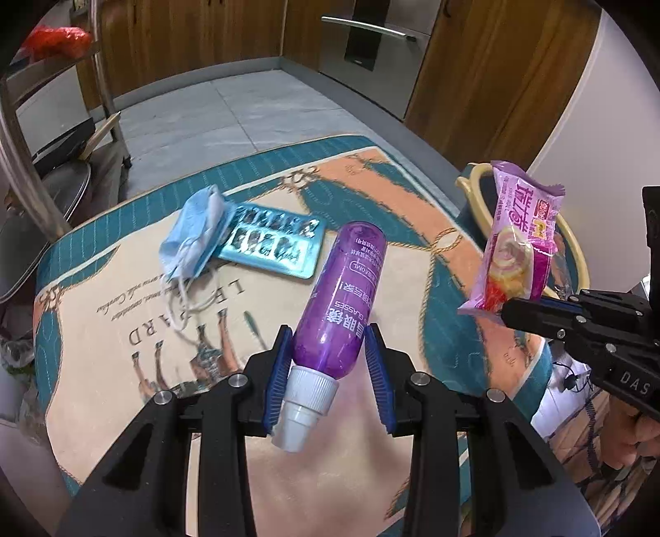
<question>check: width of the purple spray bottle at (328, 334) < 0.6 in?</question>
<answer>No</answer>
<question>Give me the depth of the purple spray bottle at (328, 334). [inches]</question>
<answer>4.1 in</answer>
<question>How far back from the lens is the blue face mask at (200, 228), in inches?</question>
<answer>7.2 in</answer>
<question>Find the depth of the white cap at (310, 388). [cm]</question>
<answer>9.6 cm</answer>
